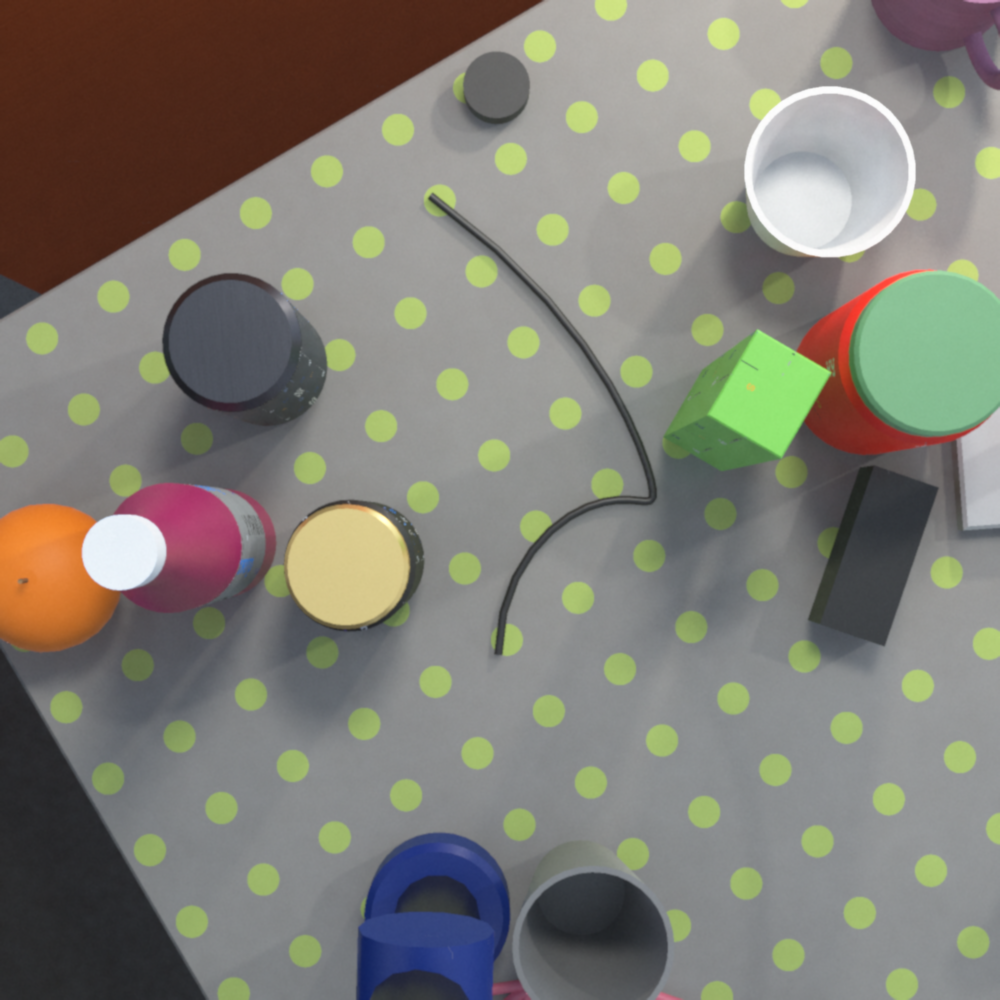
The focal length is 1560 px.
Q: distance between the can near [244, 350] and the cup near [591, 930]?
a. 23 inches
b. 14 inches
b
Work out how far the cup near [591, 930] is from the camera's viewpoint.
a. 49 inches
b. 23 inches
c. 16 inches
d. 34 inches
d
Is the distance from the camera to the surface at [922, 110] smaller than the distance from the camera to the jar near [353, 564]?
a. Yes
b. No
b
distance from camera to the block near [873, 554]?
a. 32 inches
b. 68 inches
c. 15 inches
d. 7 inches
a
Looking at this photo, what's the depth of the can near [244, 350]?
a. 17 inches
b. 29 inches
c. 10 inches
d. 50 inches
b
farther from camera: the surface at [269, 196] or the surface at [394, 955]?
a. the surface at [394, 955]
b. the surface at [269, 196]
b
